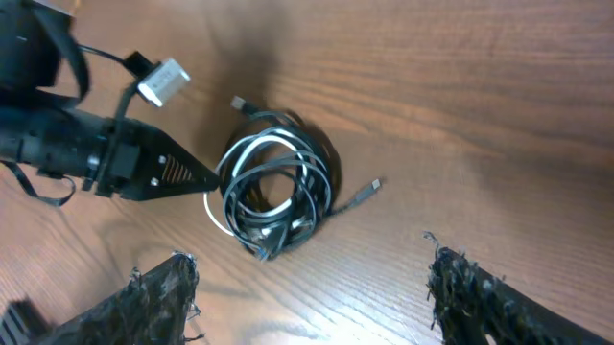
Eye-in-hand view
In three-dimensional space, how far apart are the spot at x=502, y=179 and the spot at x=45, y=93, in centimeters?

35.4 cm.

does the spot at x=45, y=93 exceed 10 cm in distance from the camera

Yes.

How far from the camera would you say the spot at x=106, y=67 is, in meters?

0.596 m.

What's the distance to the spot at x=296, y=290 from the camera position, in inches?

11.2 in.

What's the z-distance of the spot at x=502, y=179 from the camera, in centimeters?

22.7 cm.

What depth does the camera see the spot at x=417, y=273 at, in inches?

9.4 in.

